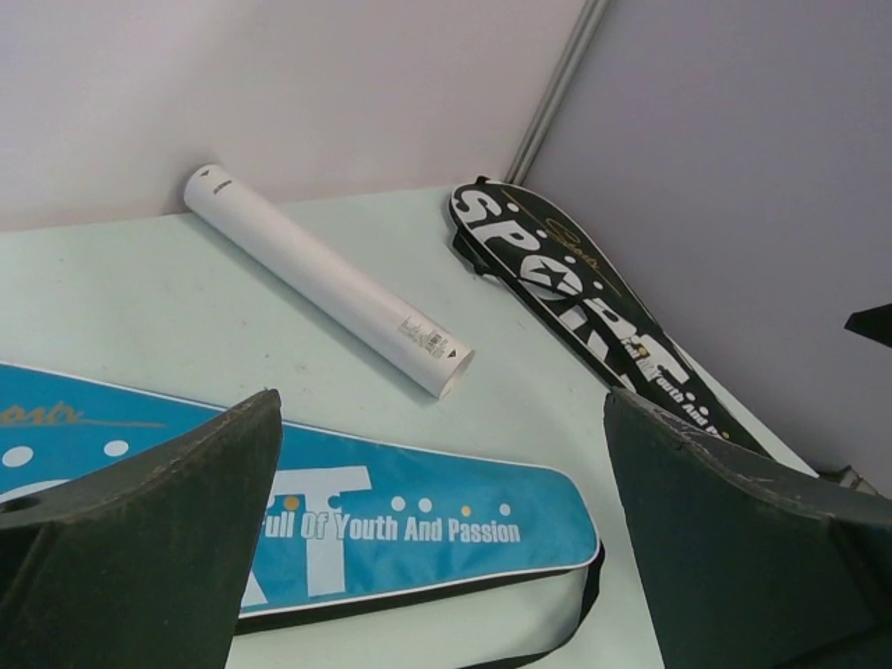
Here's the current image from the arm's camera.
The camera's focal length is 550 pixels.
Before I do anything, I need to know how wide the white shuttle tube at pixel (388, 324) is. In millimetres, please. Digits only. 58
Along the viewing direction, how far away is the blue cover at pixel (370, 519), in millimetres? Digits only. 441
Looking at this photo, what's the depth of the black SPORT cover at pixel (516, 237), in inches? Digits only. 33.5
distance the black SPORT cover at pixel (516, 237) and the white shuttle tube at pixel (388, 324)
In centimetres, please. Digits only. 34.7
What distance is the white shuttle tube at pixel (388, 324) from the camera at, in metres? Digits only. 0.583
